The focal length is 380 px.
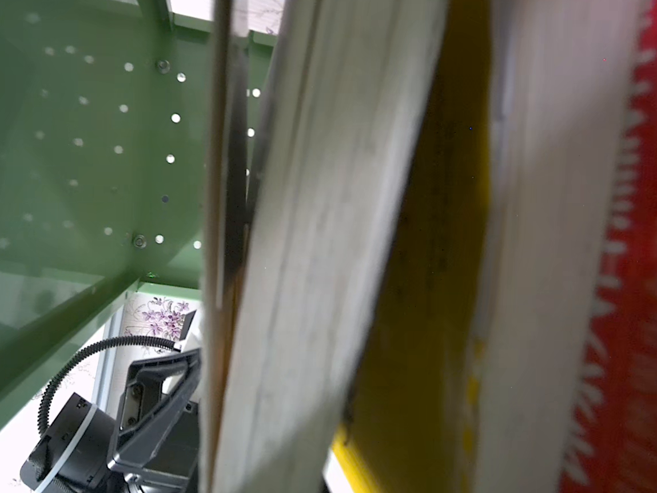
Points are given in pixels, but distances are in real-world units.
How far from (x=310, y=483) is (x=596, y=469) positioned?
0.150 ft

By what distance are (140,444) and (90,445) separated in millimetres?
108

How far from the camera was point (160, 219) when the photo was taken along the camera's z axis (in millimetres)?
283

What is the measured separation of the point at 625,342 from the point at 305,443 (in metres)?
0.051

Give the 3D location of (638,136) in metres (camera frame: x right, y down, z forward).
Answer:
(0.046, -0.016, 0.069)

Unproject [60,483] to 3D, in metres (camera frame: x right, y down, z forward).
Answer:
(-0.224, 0.187, 0.290)

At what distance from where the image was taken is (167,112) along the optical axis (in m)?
0.276

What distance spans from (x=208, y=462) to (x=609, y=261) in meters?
0.069

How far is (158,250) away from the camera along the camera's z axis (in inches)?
11.17

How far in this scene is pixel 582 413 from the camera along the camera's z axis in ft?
0.241

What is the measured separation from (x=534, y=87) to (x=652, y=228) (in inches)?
1.01

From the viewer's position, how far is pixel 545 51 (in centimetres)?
6.9

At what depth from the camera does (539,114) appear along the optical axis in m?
0.070

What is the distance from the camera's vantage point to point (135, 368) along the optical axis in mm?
266

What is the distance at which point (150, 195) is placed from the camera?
0.914 feet

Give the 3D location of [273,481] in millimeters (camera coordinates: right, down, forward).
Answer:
(-8, 30, 53)

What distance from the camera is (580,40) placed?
7.0cm
